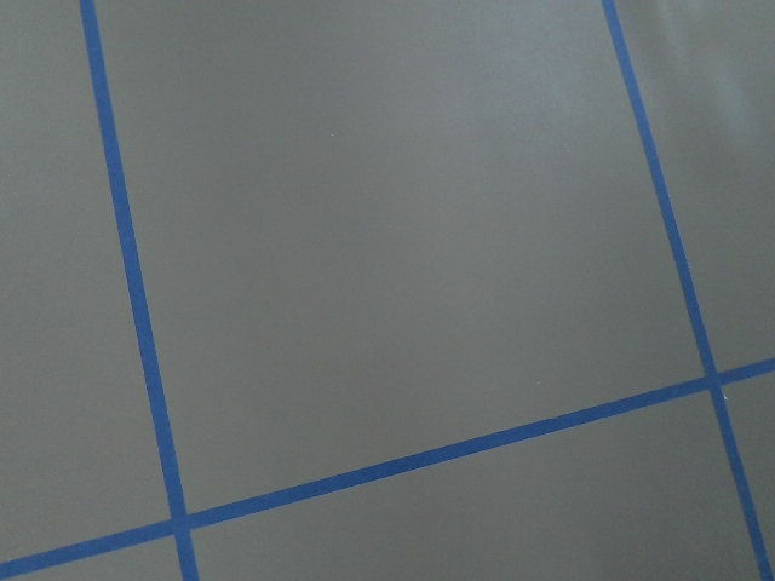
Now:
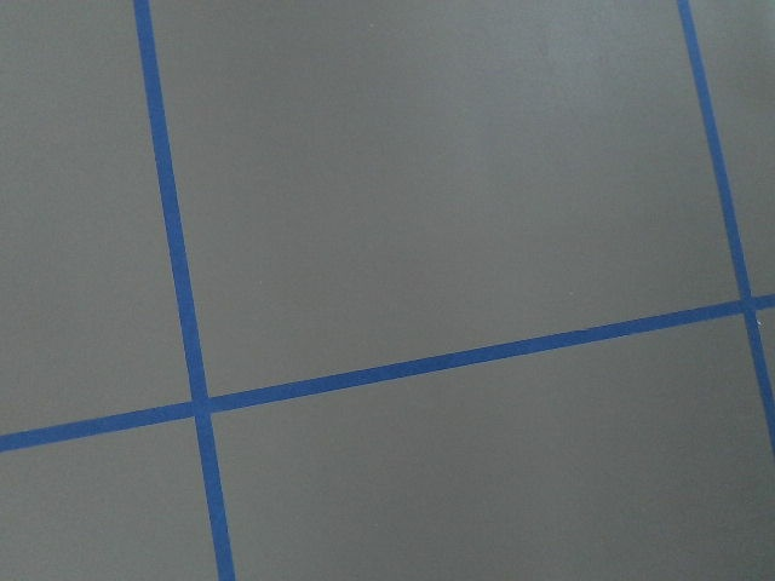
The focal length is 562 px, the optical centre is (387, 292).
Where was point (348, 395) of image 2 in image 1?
[324, 501]
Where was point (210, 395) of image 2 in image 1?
[188, 511]
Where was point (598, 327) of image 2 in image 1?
[567, 414]
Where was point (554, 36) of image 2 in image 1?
[506, 134]
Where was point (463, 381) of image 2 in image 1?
[437, 479]
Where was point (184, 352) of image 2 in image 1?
[161, 471]
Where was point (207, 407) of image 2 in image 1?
[186, 524]
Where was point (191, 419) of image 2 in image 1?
[171, 537]
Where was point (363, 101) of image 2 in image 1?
[325, 211]
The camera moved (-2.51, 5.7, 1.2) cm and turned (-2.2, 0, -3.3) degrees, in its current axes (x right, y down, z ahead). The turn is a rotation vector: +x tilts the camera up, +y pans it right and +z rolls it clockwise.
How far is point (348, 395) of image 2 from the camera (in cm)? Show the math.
In image 1: (324, 501)
Lens distortion: small
Corrected for the turn = (324, 501) rotated by (2.2, 0, 3.3) degrees = (314, 473)
Disparity in y = 473 - 395 = 78 px
Pixels from centre = 473 - 292 = 181 px
Depth = (focal length · move down - pixels from centre · move ahead) / disparity = (562 · 5.7 - 181 · 1.2) / 78 = (3203.4 - 217.2) / 78 = 2986.2 / 78 = 38.3 cm
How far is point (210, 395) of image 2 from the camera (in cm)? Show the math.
In image 1: (188, 511)
Lens distortion: small
Corrected for the turn = (188, 511) rotated by (2.2, 0, 3.3) degrees = (179, 475)
Disparity in y = 475 - 395 = 80 px
Pixels from centre = 475 - 292 = 183 px
Depth = (focal length · move down - pixels from centre · move ahead) / disparity = (562 · 5.7 - 183 · 1.2) / 80 = (3203.4 - 219.6) / 80 = 2983.8 / 80 = 37.3 cm
